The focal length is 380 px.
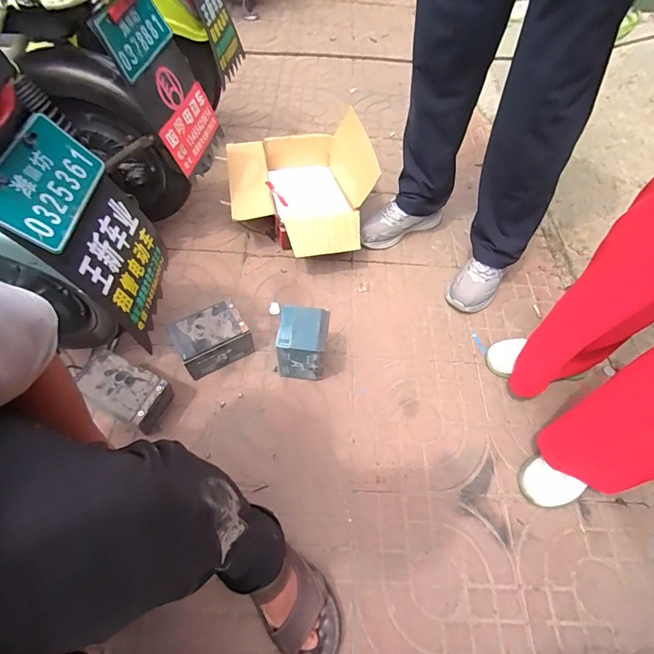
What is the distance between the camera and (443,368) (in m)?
0.91

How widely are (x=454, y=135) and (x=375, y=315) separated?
1.484 feet

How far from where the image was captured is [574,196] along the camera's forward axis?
1210 millimetres

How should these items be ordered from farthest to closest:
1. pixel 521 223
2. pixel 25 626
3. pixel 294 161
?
pixel 294 161, pixel 521 223, pixel 25 626

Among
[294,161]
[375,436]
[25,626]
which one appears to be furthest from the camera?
[294,161]

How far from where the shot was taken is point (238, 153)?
3.568 ft

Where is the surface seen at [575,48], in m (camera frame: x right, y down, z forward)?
(0.383, -0.430, 0.588)

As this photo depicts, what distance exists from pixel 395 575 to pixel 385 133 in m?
1.38

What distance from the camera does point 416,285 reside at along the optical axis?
1.03 meters

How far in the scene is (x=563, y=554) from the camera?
2.375 feet

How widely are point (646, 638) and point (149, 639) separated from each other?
849 mm

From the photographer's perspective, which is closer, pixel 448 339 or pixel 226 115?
pixel 448 339

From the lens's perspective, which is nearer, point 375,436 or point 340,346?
point 375,436

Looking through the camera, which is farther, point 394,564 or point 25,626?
point 394,564

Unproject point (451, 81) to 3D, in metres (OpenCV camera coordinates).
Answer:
(0.253, -0.499, 0.775)

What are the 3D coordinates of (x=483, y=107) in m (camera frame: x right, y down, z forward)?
(0.577, -0.811, 1.409)

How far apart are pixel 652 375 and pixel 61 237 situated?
83.0 centimetres

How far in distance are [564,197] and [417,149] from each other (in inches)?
23.26

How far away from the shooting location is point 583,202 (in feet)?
3.95

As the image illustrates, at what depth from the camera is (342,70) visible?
1.66 meters

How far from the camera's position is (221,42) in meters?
1.01

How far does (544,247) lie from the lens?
1.14m

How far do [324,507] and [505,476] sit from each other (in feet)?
1.24
